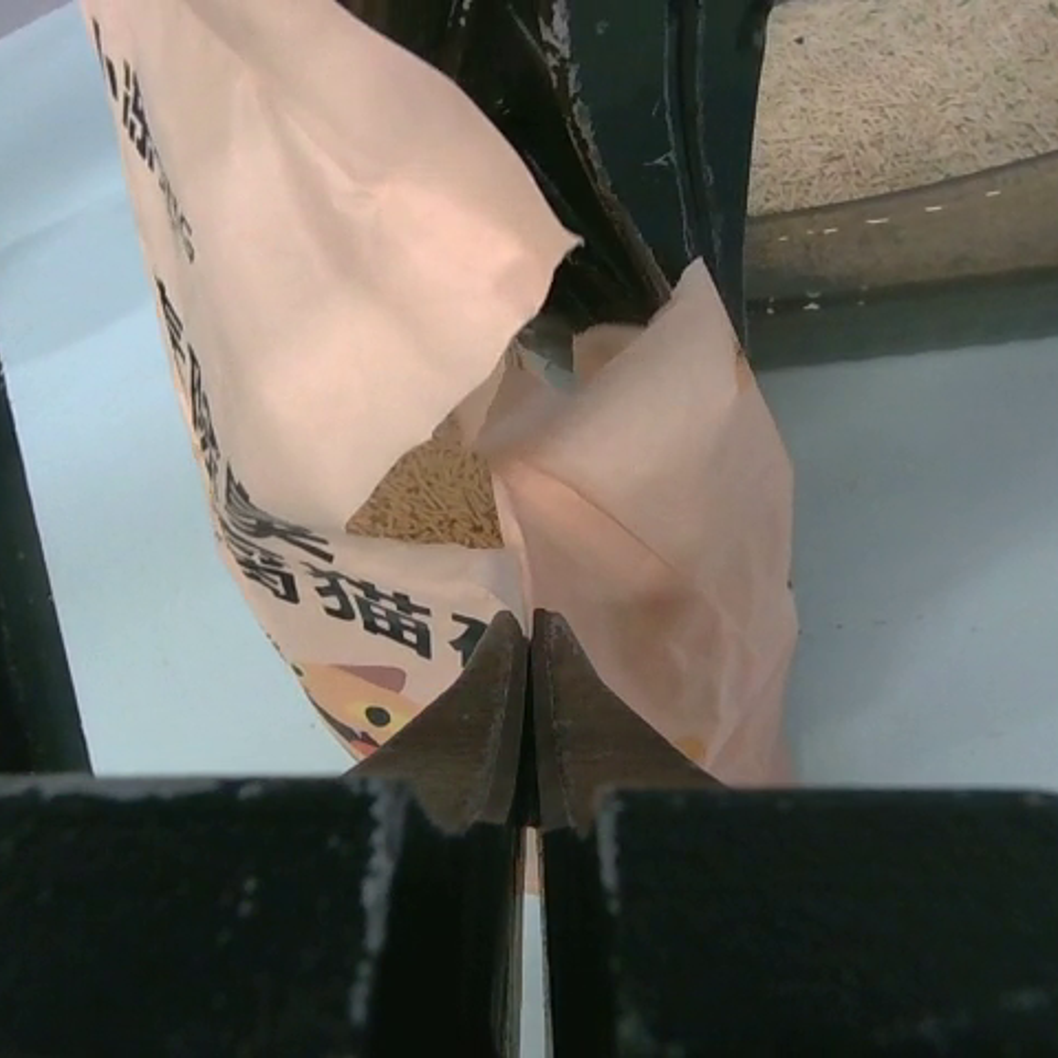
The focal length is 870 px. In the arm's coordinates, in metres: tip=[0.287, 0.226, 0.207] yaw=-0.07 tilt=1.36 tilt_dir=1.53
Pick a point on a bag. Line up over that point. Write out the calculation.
Bag: pixel (358, 247)
Where the gripper would land: (619, 810)
Offset right in the image ≈ -0.012 m
Offset up in the image ≈ 0.031 m
Image right, in the arm's axes = (cos(yaw), sin(yaw)) = (cos(-0.07), sin(-0.07)) = (0.998, -0.070)
Image up, in the arm's axes = (-sin(yaw), cos(yaw)) = (0.070, 0.998)
Move = offset right × image right + offset up × image up = -0.012 × (0.998, -0.070) + 0.031 × (0.070, 0.998) = (-0.010, 0.032) m
Goal = tip + move = (0.287, 0.226) + (-0.010, 0.032) = (0.277, 0.258) m
Distance to move = √((-0.010)² + 0.032²) = 0.034 m
Lined up to begin with (within 0.02 m)? 0.034 ≥ 0.02, so no
